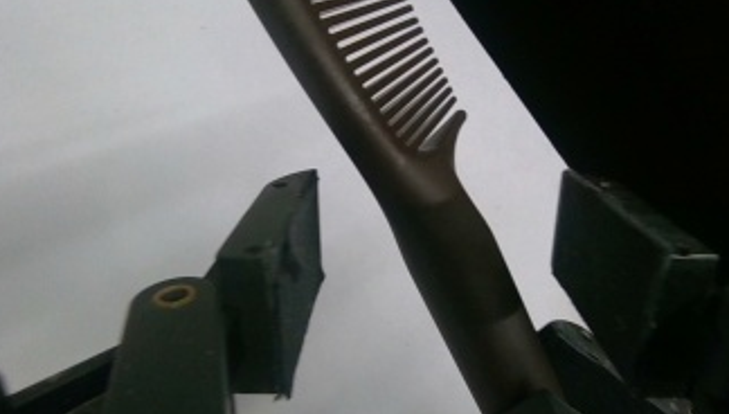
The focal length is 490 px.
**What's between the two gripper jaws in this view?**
The handle of a dark brown comb is between the jaws.

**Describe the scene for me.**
A dark brown comb runs diagonally across a plain white surface, with its teeth toward the top. Two dark gripper jaws sit on either side of it. The upper right of the view is almost completely black.

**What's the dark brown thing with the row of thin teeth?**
It's a comb with a handle.

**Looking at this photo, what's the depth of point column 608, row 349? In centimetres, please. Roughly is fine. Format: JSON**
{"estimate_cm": 9}

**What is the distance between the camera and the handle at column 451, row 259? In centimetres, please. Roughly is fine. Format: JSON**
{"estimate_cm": 9}

